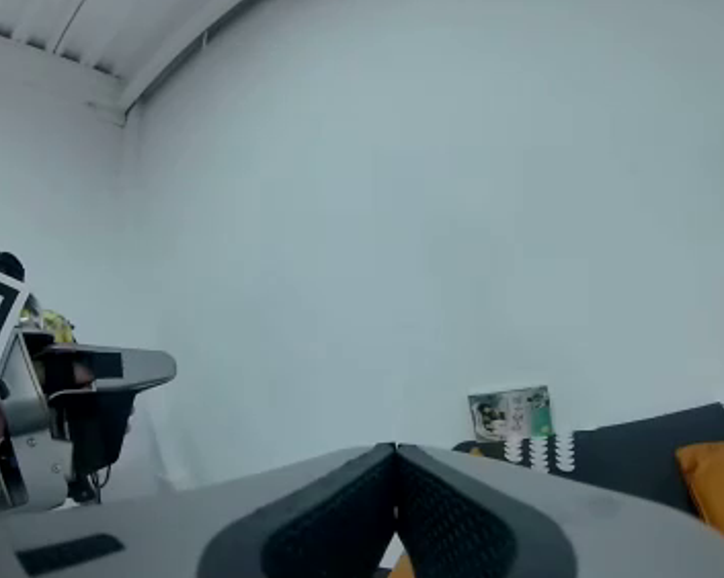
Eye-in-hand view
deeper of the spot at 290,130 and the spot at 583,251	spot at 290,130
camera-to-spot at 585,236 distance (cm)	68
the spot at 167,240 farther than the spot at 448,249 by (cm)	67
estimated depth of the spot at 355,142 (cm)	100
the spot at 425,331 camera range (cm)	88
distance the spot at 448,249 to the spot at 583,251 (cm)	37
